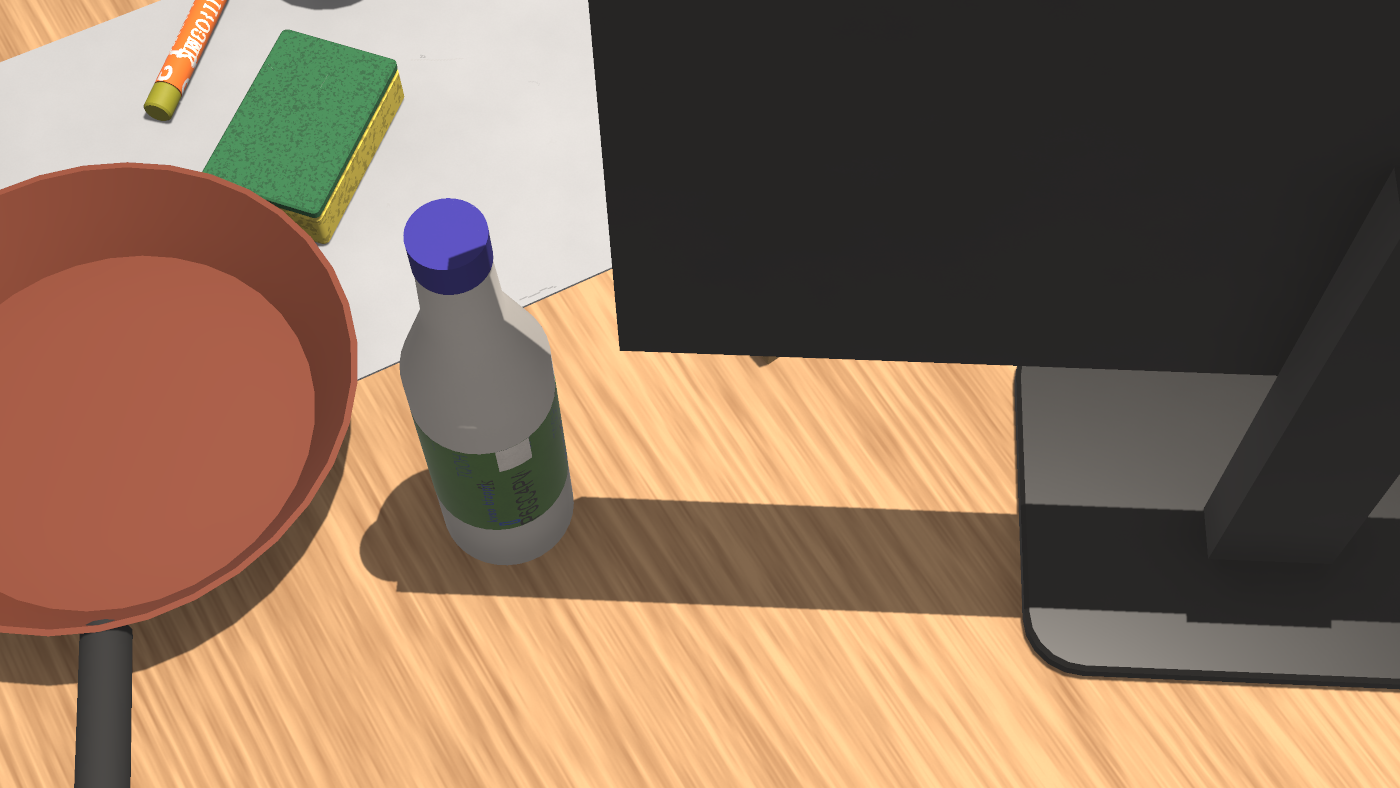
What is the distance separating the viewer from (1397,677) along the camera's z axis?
32.18 inches

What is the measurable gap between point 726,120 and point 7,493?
435mm

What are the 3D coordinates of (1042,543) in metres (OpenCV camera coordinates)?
(0.154, 0.067, 0.848)

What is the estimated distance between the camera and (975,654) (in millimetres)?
834

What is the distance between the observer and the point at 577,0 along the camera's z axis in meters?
1.004

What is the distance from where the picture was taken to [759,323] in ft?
2.392

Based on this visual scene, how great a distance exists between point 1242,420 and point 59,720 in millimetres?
549

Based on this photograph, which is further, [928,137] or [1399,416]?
[1399,416]

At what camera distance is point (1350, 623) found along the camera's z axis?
0.829 metres

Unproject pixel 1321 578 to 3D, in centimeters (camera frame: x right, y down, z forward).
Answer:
(27.6, 8.2, 83.9)

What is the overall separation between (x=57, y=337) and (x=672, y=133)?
41.7 centimetres

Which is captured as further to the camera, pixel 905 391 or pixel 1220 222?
pixel 905 391

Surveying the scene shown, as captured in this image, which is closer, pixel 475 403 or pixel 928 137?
pixel 928 137

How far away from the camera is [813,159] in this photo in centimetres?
63.0

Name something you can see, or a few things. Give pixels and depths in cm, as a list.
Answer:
- bottle (482, 394): 72.2 cm

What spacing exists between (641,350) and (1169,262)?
0.208 meters

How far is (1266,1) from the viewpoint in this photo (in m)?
0.549

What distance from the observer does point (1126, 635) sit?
82.7cm
